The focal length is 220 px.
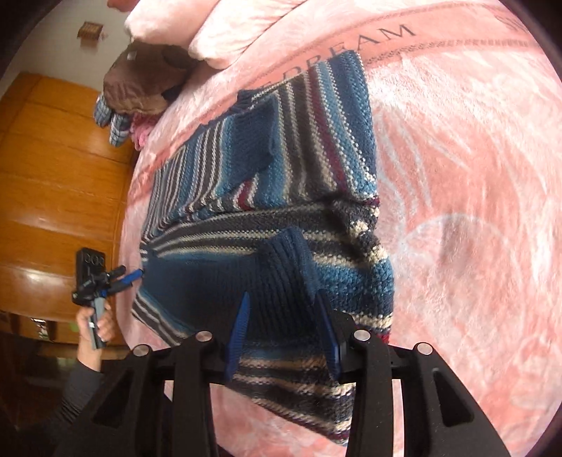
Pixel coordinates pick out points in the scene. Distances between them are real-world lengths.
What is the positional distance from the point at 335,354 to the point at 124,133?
48.81 inches

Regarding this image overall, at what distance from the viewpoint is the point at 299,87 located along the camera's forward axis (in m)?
0.194

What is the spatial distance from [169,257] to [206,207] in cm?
15.1

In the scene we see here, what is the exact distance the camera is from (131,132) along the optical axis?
83.9 centimetres

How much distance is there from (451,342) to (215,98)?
535 millimetres

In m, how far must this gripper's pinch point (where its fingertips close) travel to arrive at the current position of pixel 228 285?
0.104

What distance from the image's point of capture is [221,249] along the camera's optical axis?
24.9 cm

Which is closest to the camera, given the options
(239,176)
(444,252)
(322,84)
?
(444,252)

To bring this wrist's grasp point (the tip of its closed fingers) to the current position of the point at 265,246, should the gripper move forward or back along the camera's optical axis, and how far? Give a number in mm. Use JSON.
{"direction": "forward", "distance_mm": 65}

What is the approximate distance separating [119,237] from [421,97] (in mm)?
2207

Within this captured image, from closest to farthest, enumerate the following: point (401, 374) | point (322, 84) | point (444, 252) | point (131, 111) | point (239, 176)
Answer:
point (401, 374)
point (444, 252)
point (322, 84)
point (239, 176)
point (131, 111)

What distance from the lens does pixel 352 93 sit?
14.6 cm

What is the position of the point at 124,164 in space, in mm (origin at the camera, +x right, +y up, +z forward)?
(-1555, 754, 1645)

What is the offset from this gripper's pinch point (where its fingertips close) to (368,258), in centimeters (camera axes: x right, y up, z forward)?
(5.5, 2.5, 0.0)

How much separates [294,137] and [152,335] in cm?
46.5

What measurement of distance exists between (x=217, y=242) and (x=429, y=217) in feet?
0.738

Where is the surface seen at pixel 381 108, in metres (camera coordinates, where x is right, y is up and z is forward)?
(0.091, 0.117, 0.152)

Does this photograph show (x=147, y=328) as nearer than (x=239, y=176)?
No

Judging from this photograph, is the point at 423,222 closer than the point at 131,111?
Yes

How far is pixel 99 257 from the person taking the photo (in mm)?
382

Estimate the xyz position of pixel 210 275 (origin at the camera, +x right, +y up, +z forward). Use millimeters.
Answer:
(-84, -43, 248)

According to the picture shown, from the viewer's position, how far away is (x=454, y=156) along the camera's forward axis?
11.0 centimetres

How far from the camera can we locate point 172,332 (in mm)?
294

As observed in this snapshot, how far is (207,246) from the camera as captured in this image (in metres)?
0.271

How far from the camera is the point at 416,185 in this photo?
13.0 cm

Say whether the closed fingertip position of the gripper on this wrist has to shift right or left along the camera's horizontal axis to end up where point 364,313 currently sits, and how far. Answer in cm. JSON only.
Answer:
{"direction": "right", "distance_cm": 5.4}

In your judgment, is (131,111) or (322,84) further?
(131,111)
